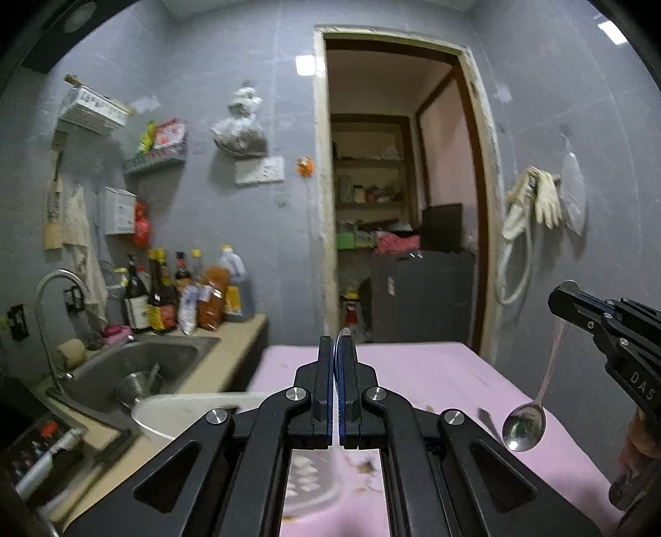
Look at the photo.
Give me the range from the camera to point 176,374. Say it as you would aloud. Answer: sixty-two centimetres
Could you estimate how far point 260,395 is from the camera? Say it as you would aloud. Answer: twenty-three centimetres
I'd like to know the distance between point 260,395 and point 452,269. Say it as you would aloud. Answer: one hundred thirty-two centimetres
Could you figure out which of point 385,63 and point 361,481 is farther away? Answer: point 385,63
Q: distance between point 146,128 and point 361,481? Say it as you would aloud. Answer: one hundred thirty-three centimetres
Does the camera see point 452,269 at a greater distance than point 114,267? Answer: yes
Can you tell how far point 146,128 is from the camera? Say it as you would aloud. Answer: seventy-three centimetres
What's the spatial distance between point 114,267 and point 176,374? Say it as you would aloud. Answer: forty-four centimetres
